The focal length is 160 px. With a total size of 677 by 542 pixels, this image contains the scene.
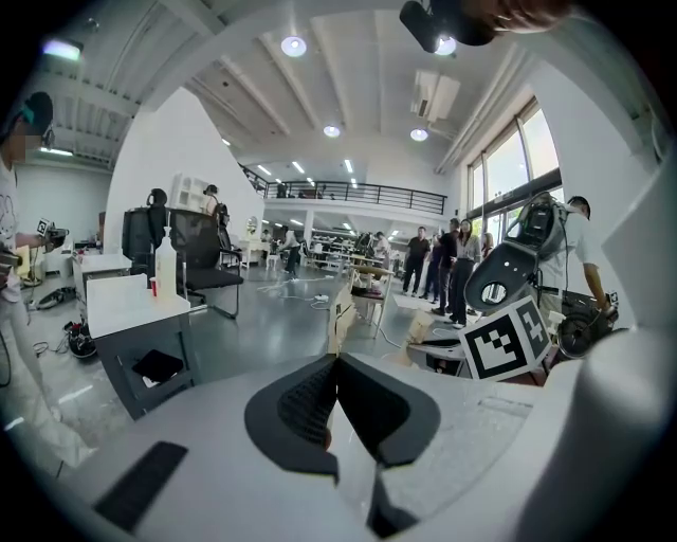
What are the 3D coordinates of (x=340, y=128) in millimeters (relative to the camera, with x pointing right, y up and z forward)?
(104, 5844, 5183)

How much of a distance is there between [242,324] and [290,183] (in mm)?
6709

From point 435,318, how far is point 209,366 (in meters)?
2.871

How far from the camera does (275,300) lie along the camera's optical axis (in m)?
2.166

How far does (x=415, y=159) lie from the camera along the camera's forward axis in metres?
4.914

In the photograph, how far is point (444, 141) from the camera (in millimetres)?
3957

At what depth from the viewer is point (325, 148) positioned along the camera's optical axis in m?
5.604

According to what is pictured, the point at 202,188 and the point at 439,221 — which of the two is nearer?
the point at 202,188

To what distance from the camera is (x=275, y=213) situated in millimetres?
6571

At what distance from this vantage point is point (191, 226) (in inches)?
45.99

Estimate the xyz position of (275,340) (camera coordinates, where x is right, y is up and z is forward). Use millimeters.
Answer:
(-513, -558, 1225)

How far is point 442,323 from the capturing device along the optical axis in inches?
84.42

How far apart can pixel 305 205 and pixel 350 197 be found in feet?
5.948

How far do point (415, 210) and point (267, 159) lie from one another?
22.122 feet

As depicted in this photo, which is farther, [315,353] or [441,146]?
[441,146]

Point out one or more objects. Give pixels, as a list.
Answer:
- toothbrush packet [340, 319]

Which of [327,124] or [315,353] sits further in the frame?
[327,124]

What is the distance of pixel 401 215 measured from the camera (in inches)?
205.65
